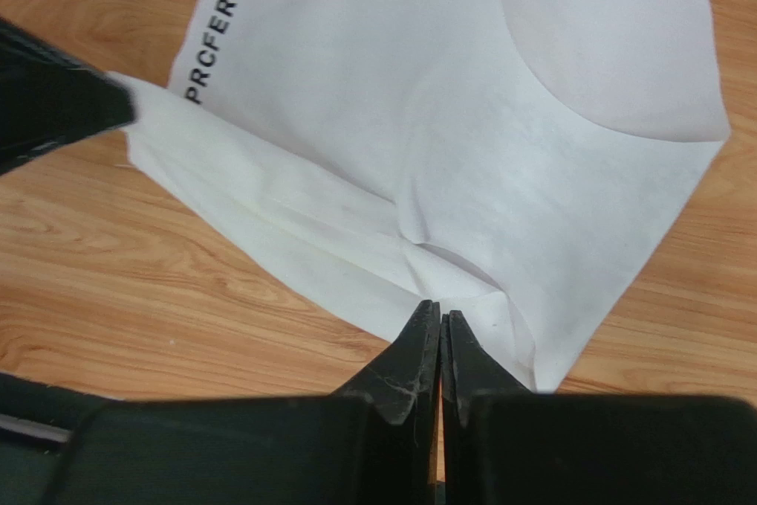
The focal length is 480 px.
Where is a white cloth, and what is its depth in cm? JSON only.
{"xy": [379, 153], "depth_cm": 20.9}
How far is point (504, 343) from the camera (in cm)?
21.9
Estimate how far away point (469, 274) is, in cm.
21.5
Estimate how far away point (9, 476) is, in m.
0.25
